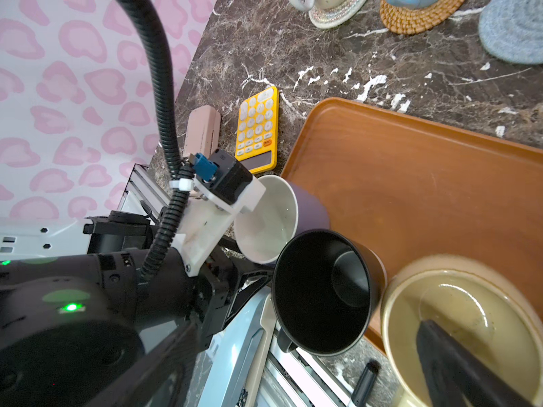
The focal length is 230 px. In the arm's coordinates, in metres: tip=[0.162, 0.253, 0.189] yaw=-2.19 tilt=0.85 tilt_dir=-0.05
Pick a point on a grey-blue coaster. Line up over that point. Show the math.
Grey-blue coaster: at (530, 31)
Going straight down, the gripper lands at: (375, 296)
Offset right in the picture ~ 0.144 m
Offset up in the picture ~ 0.223 m
Picture right, in the arm's axes = (cos(yaw), sin(yaw)) = (cos(-2.19), sin(-2.19)) = (-0.580, -0.814)
Picture up, in the arm's axes = (-sin(yaw), cos(yaw)) = (0.814, -0.580)
Move = offset right * picture right + offset up * picture up = 0.144 * (-0.580, -0.814) + 0.223 * (0.814, -0.580) = (0.098, -0.247) m
Goal = tip + move = (0.162, 0.253) + (0.098, -0.247) = (0.260, 0.006) m
Distance to move = sqrt(0.098**2 + (-0.247)**2) = 0.266 m
Lined up before the move (within 0.02 m)? 0.266 >= 0.02, so no
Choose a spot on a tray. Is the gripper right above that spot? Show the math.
Tray: at (422, 188)
Going straight down, the gripper lands at: (375, 296)
Offset right in the picture ~ 0.039 m
Offset up in the picture ~ 0.097 m
Picture right, in the arm's axes = (cos(yaw), sin(yaw)) = (cos(-2.19), sin(-2.19)) = (-0.580, -0.814)
Picture up, in the arm's axes = (-sin(yaw), cos(yaw)) = (0.814, -0.580)
Move = offset right * picture right + offset up * picture up = 0.039 * (-0.580, -0.814) + 0.097 * (0.814, -0.580) = (0.056, -0.088) m
Goal = tip + move = (0.162, 0.253) + (0.056, -0.088) = (0.218, 0.165) m
Distance to move = sqrt(0.056**2 + (-0.088)**2) = 0.104 m
Lined up (within 0.02 m)? 0.104 >= 0.02, so no
